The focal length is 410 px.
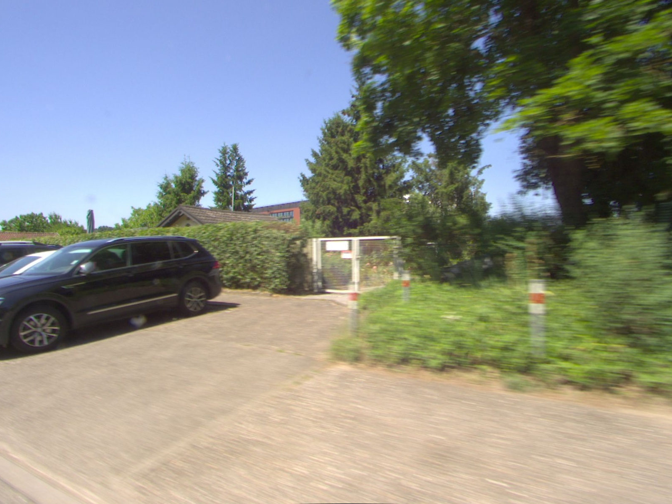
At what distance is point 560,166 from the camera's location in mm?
7735

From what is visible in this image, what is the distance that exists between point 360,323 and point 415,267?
4.61m

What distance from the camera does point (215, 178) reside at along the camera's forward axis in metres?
50.4

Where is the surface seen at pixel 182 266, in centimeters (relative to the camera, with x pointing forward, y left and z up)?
(843, 311, -28)

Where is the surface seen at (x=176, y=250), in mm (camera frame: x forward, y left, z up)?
(8490, 3250, 24)

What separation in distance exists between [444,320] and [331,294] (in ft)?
22.3

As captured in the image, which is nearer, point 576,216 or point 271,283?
point 576,216

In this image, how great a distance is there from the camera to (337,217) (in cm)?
2517

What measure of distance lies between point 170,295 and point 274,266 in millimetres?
5043

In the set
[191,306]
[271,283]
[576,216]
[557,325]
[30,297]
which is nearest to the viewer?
[557,325]

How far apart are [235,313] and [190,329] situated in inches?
52.8

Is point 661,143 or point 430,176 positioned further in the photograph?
point 430,176

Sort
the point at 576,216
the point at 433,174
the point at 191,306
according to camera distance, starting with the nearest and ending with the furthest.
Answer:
the point at 576,216, the point at 191,306, the point at 433,174

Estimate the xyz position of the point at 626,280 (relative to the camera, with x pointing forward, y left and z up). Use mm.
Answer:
(3923, -2807, -268)

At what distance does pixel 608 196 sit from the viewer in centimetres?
878

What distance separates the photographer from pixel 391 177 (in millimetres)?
25787

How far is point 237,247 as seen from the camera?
11.9 m

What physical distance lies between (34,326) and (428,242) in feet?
23.5

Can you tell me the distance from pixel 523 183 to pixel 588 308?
318 inches

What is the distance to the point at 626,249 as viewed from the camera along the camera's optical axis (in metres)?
4.10

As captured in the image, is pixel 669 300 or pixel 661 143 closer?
pixel 669 300

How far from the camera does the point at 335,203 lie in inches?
1048

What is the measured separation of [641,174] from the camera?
803cm
